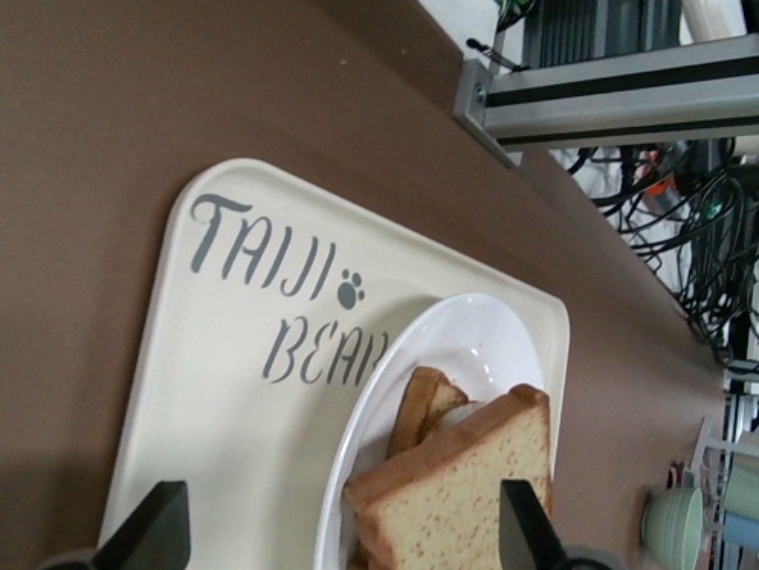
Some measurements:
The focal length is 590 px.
- end effector approach distance the plate @ (471, 335): 182 mm
- offset from gripper axis to the plate @ (471, 335): 62 mm to the right, 11 mm up
